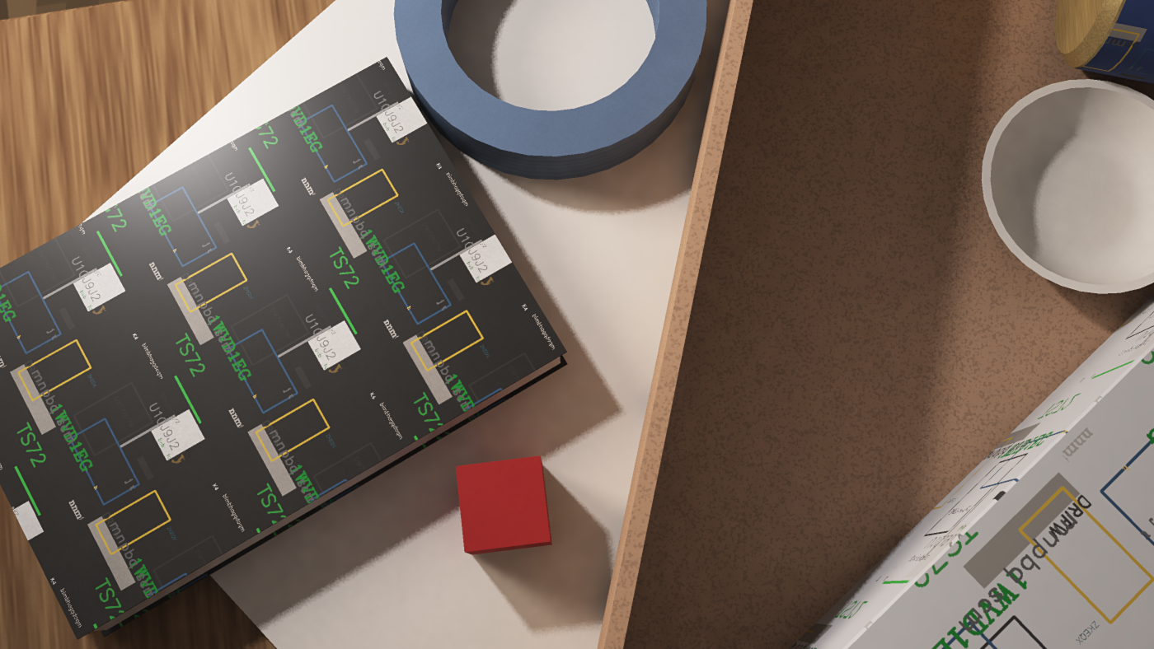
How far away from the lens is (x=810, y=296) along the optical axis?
424 millimetres

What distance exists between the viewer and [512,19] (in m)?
0.450

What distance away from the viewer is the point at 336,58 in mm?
447

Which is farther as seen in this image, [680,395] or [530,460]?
[680,395]

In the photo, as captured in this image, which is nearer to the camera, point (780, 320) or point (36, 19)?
point (780, 320)

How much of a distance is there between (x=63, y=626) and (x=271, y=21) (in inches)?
8.87

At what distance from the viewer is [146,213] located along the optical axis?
0.410m

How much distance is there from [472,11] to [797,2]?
11.9 centimetres

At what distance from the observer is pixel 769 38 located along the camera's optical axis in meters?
0.445

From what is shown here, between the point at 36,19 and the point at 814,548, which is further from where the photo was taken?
the point at 36,19

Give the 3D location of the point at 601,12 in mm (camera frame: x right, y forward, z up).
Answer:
(9, 451, 115)

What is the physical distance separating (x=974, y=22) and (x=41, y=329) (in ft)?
1.125

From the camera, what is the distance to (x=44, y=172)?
0.441 meters

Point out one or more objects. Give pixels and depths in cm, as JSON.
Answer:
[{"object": "book", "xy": [250, 347], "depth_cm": 40.1}]

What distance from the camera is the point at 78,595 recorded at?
0.384 metres

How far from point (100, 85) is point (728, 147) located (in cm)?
23.0

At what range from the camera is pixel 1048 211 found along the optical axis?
42.7cm

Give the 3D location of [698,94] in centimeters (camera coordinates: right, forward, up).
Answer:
(4.4, 44.4, 8.4)
